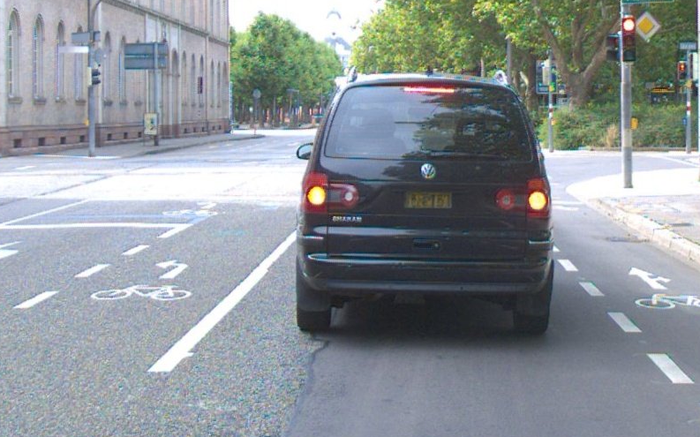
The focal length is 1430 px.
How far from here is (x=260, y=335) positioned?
975 cm

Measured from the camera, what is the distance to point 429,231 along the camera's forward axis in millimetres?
9033

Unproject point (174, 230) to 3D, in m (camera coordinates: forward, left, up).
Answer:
(17.69, 2.14, -0.14)

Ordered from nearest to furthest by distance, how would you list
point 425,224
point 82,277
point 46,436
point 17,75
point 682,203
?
point 46,436 → point 425,224 → point 82,277 → point 682,203 → point 17,75

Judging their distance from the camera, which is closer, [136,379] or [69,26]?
[136,379]

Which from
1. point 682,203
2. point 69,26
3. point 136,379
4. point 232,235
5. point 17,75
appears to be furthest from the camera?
point 69,26

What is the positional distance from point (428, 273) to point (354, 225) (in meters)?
0.55

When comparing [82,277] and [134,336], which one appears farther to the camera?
[82,277]

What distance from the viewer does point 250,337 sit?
9.61 metres

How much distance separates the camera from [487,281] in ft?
29.3

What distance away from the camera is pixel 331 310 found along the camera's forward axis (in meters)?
9.43

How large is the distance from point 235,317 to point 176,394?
2.69m

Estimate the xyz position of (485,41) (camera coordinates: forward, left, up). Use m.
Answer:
(78.15, -7.45, 9.27)

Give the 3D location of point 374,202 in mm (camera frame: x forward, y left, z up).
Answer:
(9097, -159, 95)

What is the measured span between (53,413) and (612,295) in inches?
233

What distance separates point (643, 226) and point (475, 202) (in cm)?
1049

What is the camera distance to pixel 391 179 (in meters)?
9.09

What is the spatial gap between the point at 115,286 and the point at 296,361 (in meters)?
3.89

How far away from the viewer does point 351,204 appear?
905 centimetres

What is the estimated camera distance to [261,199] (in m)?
24.0

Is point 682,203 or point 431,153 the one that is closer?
point 431,153

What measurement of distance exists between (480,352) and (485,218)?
2.66ft

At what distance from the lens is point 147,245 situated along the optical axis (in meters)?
15.8
